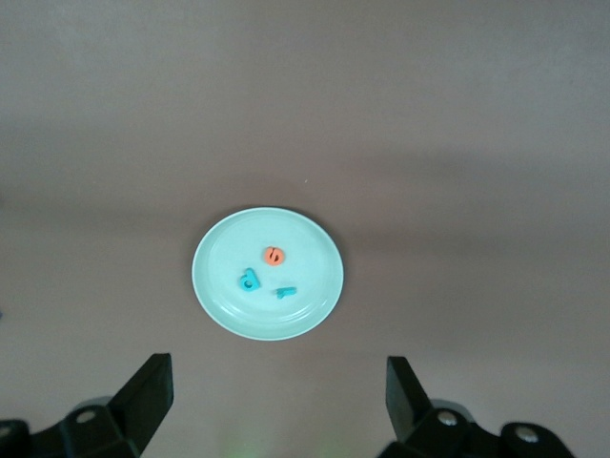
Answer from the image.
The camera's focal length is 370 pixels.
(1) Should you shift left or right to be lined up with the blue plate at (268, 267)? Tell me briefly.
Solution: I'm going with left.
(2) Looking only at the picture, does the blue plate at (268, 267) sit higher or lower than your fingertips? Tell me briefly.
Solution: The blue plate at (268, 267) is higher in the picture.
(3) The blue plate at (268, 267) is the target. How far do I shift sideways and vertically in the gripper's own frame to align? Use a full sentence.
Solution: The gripper should go 3.9 centimeters to the left and 3.0 centimeters down.
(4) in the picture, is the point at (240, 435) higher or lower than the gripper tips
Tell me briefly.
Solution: In the picture, the point at (240, 435) appears lower than the gripper tips.
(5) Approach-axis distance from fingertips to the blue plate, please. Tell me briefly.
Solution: 33.8 centimeters or so.
